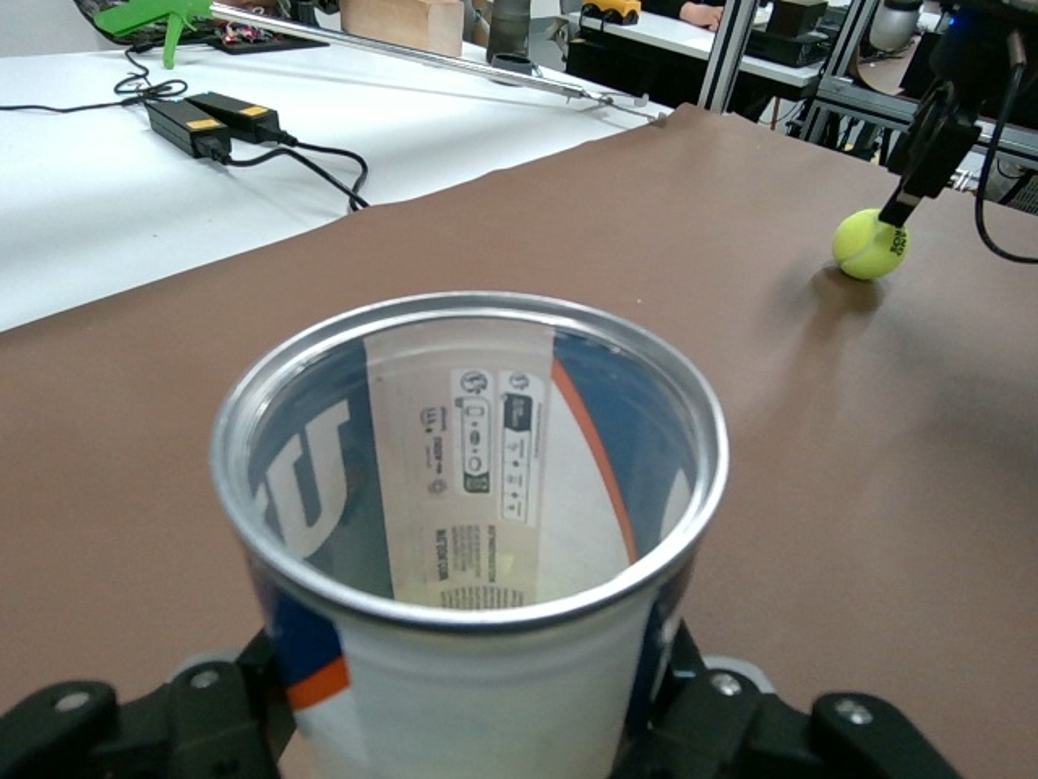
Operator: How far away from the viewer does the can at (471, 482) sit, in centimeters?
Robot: 17.5 centimeters
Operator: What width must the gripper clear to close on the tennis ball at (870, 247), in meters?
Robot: 0.066 meters
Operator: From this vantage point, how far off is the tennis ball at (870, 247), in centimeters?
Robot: 59.8 centimeters
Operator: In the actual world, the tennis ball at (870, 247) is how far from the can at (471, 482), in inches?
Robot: 22.5 inches
